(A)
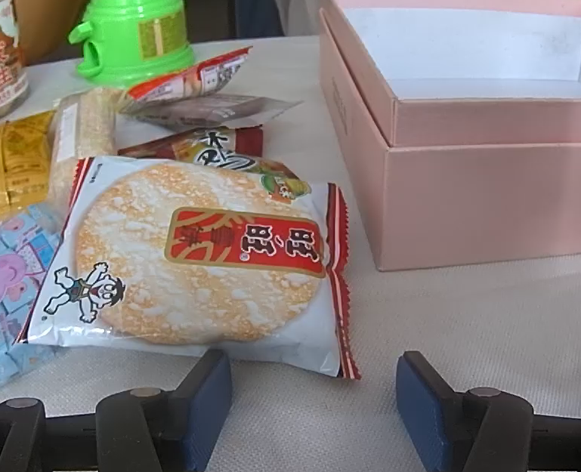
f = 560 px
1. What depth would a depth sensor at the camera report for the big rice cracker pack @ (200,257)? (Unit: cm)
17.3
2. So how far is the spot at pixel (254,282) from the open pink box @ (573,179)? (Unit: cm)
12.2
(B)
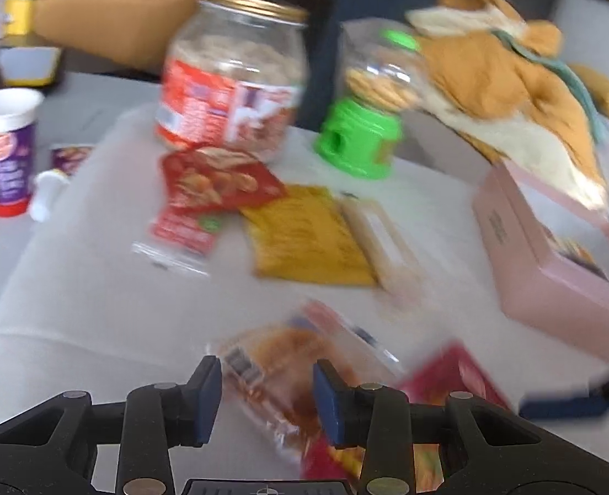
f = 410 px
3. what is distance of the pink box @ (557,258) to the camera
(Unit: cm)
27.1
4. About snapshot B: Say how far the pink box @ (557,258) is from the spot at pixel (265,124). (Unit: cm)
25.2
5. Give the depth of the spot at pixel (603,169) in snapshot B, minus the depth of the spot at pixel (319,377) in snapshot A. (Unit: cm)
82.8
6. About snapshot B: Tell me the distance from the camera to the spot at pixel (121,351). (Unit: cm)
17.3
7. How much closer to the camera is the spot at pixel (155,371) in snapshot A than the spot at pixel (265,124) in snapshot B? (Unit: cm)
15.1
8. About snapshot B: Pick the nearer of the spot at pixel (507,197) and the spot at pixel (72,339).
spot at pixel (72,339)
